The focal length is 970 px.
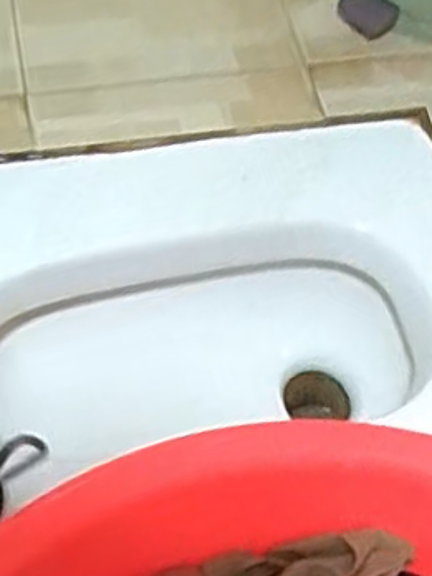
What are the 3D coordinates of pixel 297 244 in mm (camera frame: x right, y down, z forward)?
(80, -43, 961)

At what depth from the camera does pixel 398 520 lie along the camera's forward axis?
0.642m

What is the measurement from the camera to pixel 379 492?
0.615 m

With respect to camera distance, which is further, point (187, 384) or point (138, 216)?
point (187, 384)

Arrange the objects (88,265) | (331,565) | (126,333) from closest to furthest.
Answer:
(331,565)
(88,265)
(126,333)

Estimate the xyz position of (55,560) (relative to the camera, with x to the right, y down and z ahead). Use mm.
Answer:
(-94, 159, 566)

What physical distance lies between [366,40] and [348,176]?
19.1cm

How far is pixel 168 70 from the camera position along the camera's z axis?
3.352ft

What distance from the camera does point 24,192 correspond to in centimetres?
93.8

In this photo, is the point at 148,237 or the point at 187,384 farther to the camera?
the point at 187,384

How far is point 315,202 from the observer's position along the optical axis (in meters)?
0.943

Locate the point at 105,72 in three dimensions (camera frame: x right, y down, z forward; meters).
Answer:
(-0.115, -0.225, 1.006)

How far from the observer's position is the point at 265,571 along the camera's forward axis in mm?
663

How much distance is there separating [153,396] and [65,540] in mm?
469

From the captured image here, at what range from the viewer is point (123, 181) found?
0.954 m

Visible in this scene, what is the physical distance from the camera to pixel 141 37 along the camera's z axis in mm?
1037

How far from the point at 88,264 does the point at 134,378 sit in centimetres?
16.5

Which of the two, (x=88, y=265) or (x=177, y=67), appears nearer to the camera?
(x=88, y=265)

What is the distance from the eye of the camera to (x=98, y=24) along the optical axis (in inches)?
40.76

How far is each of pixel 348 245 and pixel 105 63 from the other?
1.039 feet

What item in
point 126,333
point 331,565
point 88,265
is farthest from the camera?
point 126,333

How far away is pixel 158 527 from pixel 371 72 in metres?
0.616

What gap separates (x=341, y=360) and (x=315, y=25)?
1.203 ft
